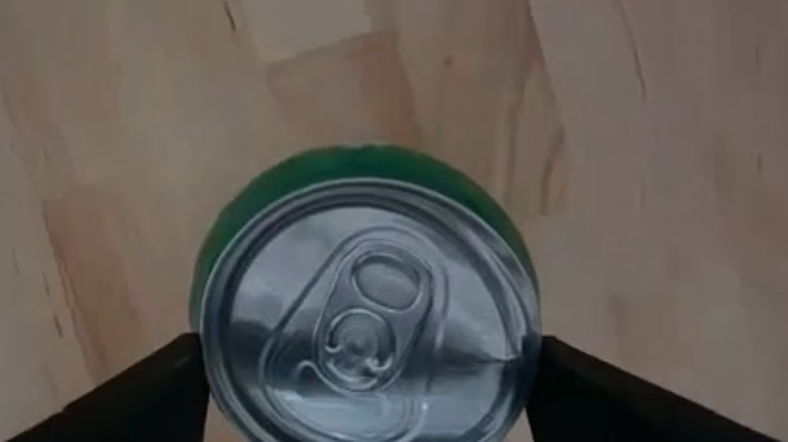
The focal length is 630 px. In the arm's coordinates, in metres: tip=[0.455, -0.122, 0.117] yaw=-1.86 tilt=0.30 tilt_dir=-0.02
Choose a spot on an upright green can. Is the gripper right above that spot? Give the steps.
Upright green can: pixel (364, 335)
Spot straight below the gripper: (370, 368)
Error right in the picture ≈ -0.001 m
Error up in the picture ≈ 0.007 m
Picture right, in the arm's axes = (cos(yaw), sin(yaw)) = (cos(-1.86), sin(-1.86)) = (-0.285, -0.958)
Picture up, in the arm's axes = (-sin(yaw), cos(yaw)) = (0.958, -0.285)
Move = error right · picture right + error up · picture up = -0.001 · (-0.285, -0.958) + 0.007 · (0.958, -0.285) = (0.007, -0.001) m
New position = tip + move = (0.455, -0.122) + (0.007, -0.001) = (0.462, -0.123) m
Distance to move = √(0.007² + (-0.001)²) = 0.007 m
Lined up (within 0.02 m)? 0.007 < 0.02, so yes
